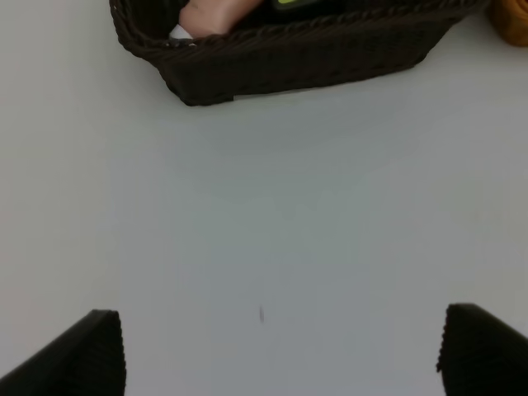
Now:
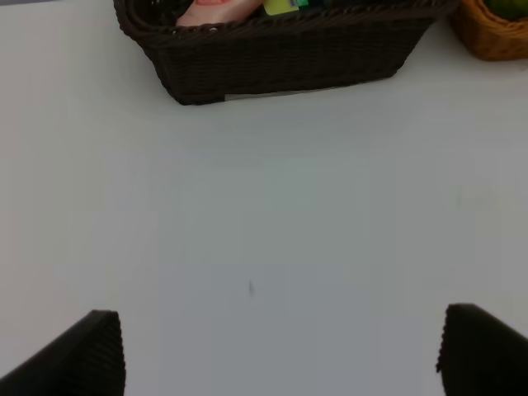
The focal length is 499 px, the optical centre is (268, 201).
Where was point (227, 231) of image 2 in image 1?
[238, 250]
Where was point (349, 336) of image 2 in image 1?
[360, 363]
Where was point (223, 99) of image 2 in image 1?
[231, 99]
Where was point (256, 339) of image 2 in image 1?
[267, 367]
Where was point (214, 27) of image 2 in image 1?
[222, 39]
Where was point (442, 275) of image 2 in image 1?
[456, 298]
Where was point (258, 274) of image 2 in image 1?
[270, 297]
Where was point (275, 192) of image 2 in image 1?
[286, 206]
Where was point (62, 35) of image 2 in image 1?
[58, 22]
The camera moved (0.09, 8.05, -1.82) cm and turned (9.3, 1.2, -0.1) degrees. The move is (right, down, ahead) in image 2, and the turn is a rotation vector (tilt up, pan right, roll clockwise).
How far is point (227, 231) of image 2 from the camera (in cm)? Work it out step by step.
In image 1: (238, 250)
Lens distortion: small
Corrected for the turn = (238, 250) rotated by (-9.3, -1.2, 0.1) degrees = (226, 334)
Shift in y = 334 − 231 = 103 px
Pixels from centre = 334 − 201 = 133 px
Depth = (focal length × move down − pixels from centre × move ahead) ÷ shift = (499 × 8.05 − 133 × (-1.82)) ÷ 103 = (4016.95 − (-242.06)) ÷ 103 = 4259.01 ÷ 103 = 41.3 cm
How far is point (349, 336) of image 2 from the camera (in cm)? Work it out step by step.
In image 1: (360, 363)
Lens distortion: small
Corrected for the turn = (360, 363) rotated by (-9.3, -1.2, 0.1) degrees = (355, 458)
Shift in y = 458 − 336 = 122 px
Pixels from centre = 458 − 201 = 257 px
Depth = (focal length × move down − pixels from centre × move ahead) ÷ shift = (499 × 8.05 − 257 × (-1.82)) ÷ 122 = (4016.95 − (-467.74)) ÷ 122 = 4484.69 ÷ 122 = 36.8 cm
